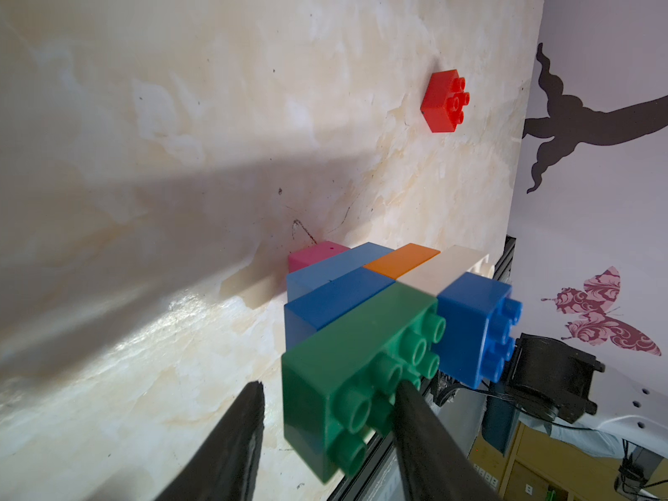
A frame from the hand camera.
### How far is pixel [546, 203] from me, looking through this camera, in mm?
582 mm

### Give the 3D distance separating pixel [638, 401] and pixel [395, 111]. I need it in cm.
39 cm

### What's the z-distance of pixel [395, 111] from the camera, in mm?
195 mm

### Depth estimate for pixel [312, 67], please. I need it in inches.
5 in

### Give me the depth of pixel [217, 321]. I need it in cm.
13 cm

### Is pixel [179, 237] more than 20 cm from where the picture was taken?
No

